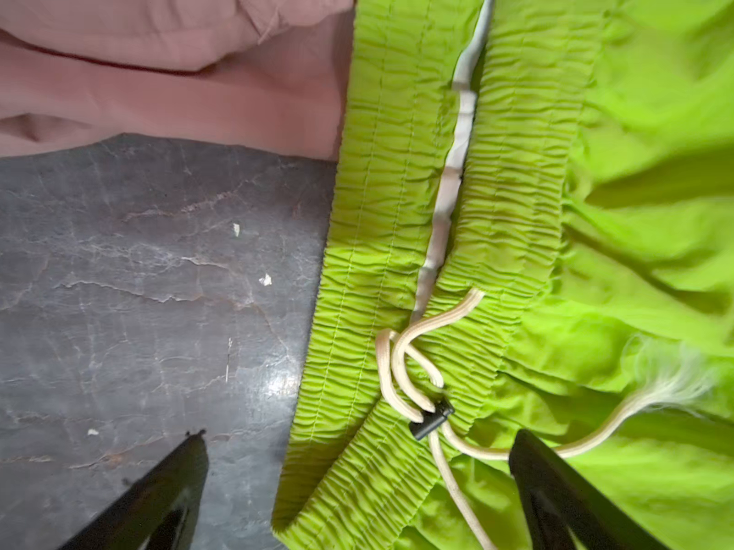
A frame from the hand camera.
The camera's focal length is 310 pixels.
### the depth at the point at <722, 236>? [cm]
about 13.8 centimeters

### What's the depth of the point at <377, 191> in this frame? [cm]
about 14.9 centimeters

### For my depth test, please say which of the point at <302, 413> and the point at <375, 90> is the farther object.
the point at <302, 413>

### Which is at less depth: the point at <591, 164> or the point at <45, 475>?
the point at <591, 164>

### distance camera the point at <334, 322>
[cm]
about 16.3 centimeters

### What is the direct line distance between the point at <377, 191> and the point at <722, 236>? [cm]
about 15.1 centimeters

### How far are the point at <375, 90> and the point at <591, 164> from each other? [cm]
about 10.6 centimeters

